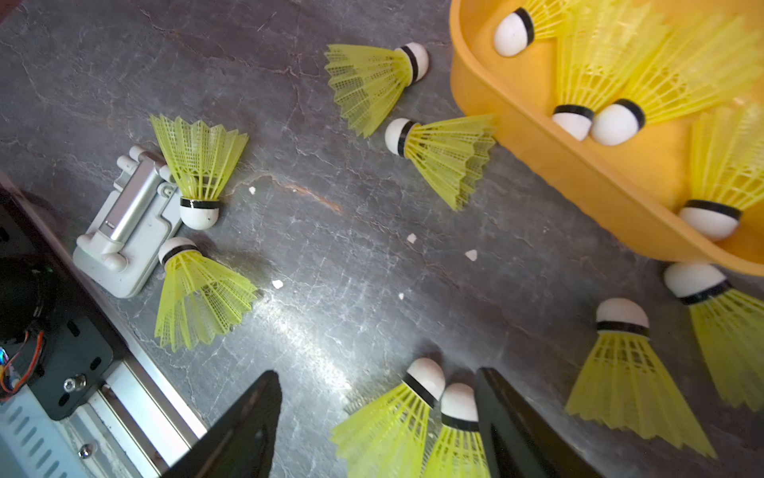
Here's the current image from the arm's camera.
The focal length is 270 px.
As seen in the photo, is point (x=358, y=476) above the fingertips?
No.

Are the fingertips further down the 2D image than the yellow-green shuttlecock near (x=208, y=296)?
Yes.

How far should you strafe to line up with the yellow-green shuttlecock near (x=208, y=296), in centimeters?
13.7cm left, roughly.

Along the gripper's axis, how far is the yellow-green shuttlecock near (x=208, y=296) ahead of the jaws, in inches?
About 4.3in along the axis.

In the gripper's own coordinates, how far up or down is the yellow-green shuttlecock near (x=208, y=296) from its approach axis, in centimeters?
Move 5.0cm down.

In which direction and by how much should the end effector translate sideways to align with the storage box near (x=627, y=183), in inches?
Roughly 5.3in right.

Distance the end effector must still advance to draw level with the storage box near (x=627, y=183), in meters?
About 0.081m, forward only.

